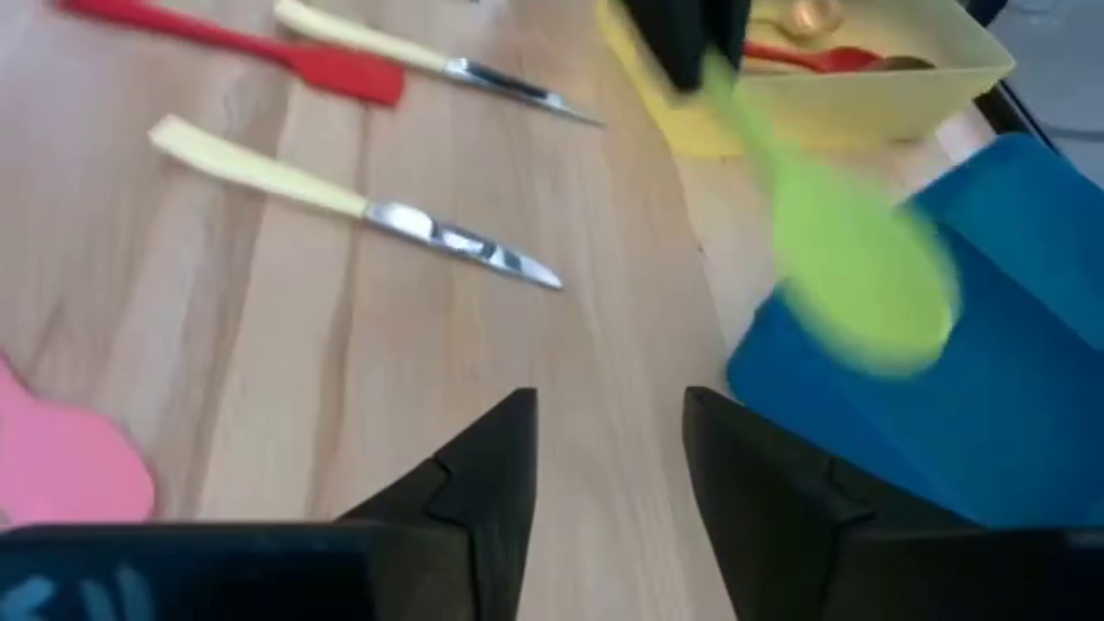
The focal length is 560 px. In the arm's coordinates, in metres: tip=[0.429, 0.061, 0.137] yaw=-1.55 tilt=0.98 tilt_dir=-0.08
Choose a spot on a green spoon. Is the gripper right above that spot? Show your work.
Green spoon: at (865, 264)
Where the gripper would land: (527, 556)
Error right in the image: about 0.081 m
Error up in the image: about 0.056 m
Image right, in the arm's axes = (cos(yaw), sin(yaw)) = (cos(-1.55), sin(-1.55)) = (0.021, -1.000)
Image up, in the arm's axes = (-sin(yaw), cos(yaw)) = (1.000, 0.021)
Move = error right * image right + error up * image up = 0.081 * (0.021, -1.000) + 0.056 * (1.000, 0.021) = (0.058, -0.080) m
New position = tip + move = (0.429, 0.061) + (0.058, -0.080) = (0.487, -0.019) m
Distance to move = sqrt(0.058^2 + (-0.080)^2) = 0.099 m
Lined up (within 0.02 m)? 0.099 >= 0.02, so no
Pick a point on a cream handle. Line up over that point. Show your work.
Cream handle: at (363, 37)
Where the gripper would land: (527, 556)
Error right in the image: about -0.118 m
Error up in the image: about 0.294 m
Image right, in the arm's axes = (cos(yaw), sin(yaw)) = (cos(-1.55), sin(-1.55)) = (0.021, -1.000)
Image up, in the arm's axes = (-sin(yaw), cos(yaw)) = (1.000, 0.021)
Move = error right * image right + error up * image up = -0.118 * (0.021, -1.000) + 0.294 * (1.000, 0.021) = (0.292, 0.124) m
New position = tip + move = (0.429, 0.061) + (0.292, 0.124) = (0.721, 0.185) m
Distance to move = sqrt(0.292^2 + 0.124^2) = 0.317 m
Already lined up (within 0.02 m)? 0.317 >= 0.02, so no
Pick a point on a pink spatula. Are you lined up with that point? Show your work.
Pink spatula: at (75, 475)
Where the gripper would land: (527, 556)
Error right in the image: about -0.168 m
Error up in the image: about 0.018 m
Image right, in the arm's axes = (cos(yaw), sin(yaw)) = (cos(-1.55), sin(-1.55)) = (0.021, -1.000)
Image up, in the arm's axes = (-sin(yaw), cos(yaw)) = (1.000, 0.021)
Move = error right * image right + error up * image up = -0.168 * (0.021, -1.000) + 0.018 * (1.000, 0.021) = (0.014, 0.168) m
New position = tip + move = (0.429, 0.061) + (0.014, 0.168) = (0.443, 0.229) m
Distance to move = sqrt(0.014^2 + 0.168^2) = 0.169 m
Lined up (within 0.02 m)? 0.169 >= 0.02, so no
